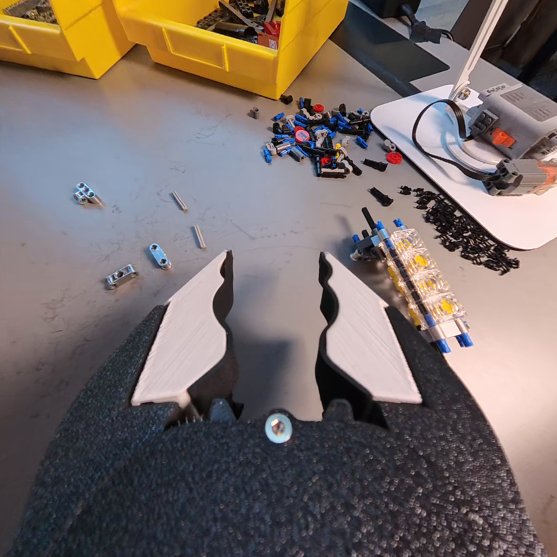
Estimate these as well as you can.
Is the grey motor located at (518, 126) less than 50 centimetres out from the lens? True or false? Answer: true
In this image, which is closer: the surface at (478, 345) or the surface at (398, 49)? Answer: the surface at (478, 345)
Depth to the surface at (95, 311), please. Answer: ~17.2 centimetres
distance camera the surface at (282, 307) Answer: ~17.9 centimetres
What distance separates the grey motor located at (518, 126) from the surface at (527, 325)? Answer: ~18.9 centimetres
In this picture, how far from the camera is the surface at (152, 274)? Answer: ~18.7 centimetres
